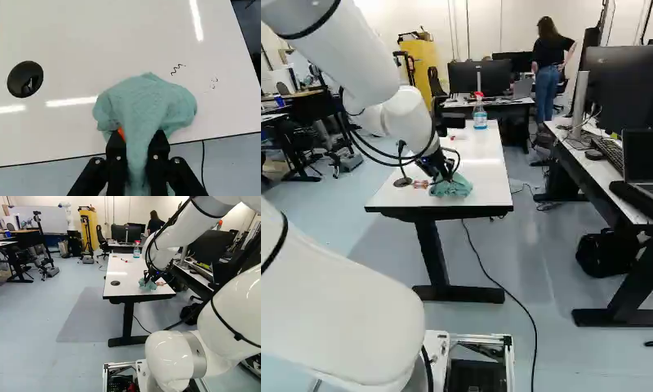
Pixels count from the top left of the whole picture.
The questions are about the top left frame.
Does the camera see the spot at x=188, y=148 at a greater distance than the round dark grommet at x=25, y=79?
Yes

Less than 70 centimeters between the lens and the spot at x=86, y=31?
Yes

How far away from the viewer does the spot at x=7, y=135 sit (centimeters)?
28.9 centimeters

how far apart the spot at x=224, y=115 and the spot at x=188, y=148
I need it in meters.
0.810 meters

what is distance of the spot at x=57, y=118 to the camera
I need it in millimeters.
293 millimeters

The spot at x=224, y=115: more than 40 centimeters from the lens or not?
No

